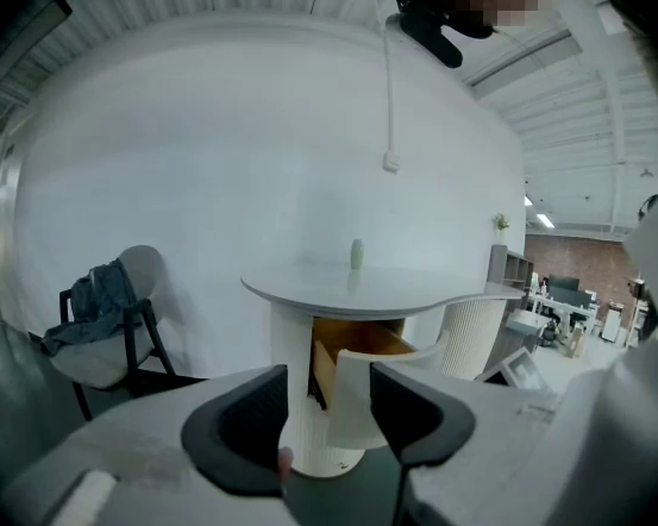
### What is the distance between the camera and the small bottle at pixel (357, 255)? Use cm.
75.9 centimeters

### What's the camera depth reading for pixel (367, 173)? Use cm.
86.7 centimeters

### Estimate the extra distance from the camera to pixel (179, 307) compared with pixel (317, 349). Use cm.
32.8 centimeters

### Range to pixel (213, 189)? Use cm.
68.7 centimeters

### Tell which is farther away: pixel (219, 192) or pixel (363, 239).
Pixel (363, 239)

